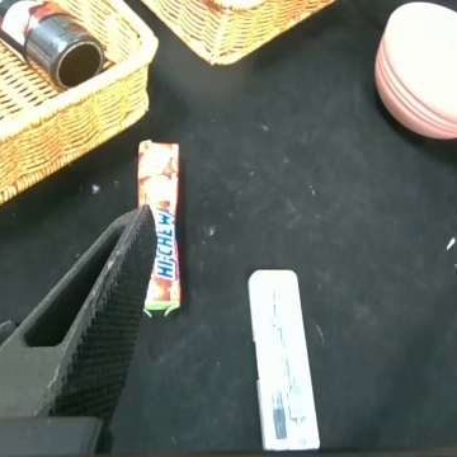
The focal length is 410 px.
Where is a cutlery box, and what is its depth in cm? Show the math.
Position in the image: (282, 359)
Endpoints: (257, 362), (308, 358)
Span in pixels = √((308 − 257)² + (362 − 358)²) = 51 px
True span ≈ 3.6 cm
Distance = focal length × true span / span in pixels = 410 × 3.6 / 51 = 28.9 cm
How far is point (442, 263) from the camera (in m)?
0.37
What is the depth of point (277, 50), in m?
0.42
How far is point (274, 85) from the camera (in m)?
0.40
